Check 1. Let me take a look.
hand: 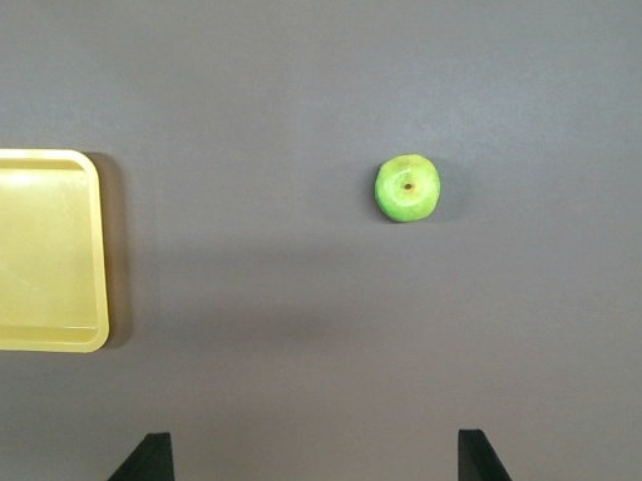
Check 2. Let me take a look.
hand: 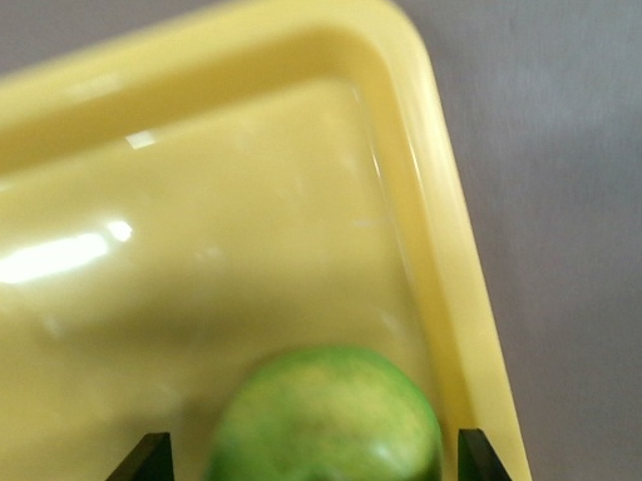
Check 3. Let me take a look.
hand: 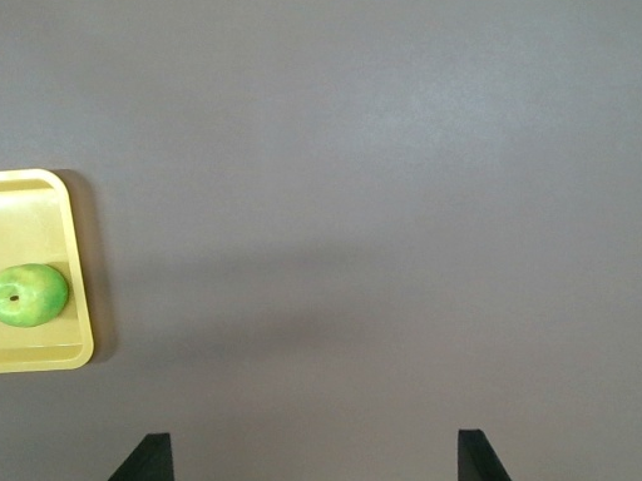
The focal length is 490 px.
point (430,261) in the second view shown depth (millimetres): 165
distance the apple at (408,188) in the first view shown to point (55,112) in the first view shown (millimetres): 462
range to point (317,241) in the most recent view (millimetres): 631
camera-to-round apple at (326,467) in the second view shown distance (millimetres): 130
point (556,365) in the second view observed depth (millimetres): 188
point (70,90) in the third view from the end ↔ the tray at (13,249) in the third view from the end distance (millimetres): 227
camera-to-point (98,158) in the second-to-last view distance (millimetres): 202
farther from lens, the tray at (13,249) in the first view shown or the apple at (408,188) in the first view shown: tray
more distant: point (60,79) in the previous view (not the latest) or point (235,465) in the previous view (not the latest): point (60,79) in the previous view (not the latest)
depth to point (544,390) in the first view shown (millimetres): 617
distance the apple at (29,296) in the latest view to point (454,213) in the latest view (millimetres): 534
